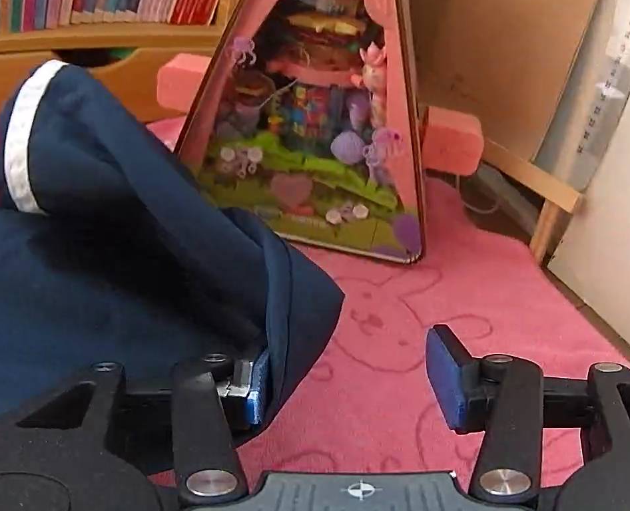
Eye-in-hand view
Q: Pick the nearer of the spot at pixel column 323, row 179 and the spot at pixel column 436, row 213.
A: the spot at pixel column 323, row 179
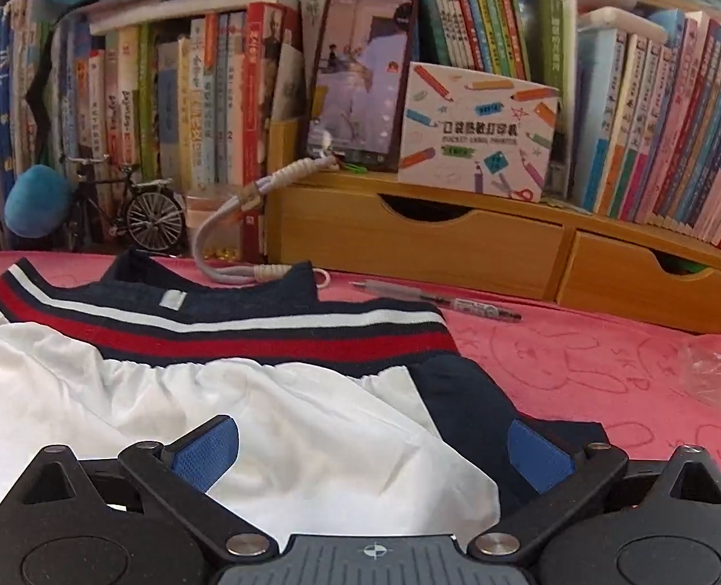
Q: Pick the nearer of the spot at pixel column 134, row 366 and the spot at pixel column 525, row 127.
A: the spot at pixel column 134, row 366
